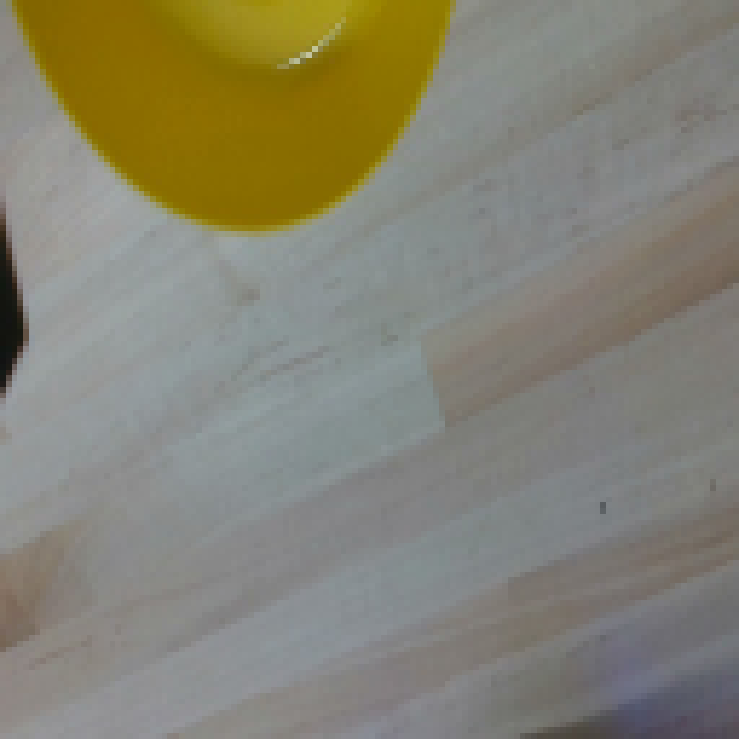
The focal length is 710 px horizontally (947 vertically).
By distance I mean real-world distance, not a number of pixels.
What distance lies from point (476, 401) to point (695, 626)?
0.438 feet

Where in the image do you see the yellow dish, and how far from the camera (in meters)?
[239, 89], 0.225 meters

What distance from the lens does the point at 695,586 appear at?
30.8cm

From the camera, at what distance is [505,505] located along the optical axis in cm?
29.3

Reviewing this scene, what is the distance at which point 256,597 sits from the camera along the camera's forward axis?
1.031ft

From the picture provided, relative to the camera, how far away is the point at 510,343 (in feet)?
0.870

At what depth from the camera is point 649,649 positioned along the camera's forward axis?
0.321 m

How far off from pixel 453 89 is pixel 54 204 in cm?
13.9

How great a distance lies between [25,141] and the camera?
240 mm

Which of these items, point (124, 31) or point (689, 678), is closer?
point (124, 31)

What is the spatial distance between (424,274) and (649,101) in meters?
0.084

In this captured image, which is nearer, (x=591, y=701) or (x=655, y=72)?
(x=655, y=72)

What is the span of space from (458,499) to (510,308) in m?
0.067

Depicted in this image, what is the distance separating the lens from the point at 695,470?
286 millimetres

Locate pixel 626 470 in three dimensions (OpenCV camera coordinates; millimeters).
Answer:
(102, 31, 286)

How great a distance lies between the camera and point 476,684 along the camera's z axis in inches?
12.99

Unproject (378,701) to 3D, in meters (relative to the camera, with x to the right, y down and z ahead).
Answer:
(0.004, 0.117, 0.336)
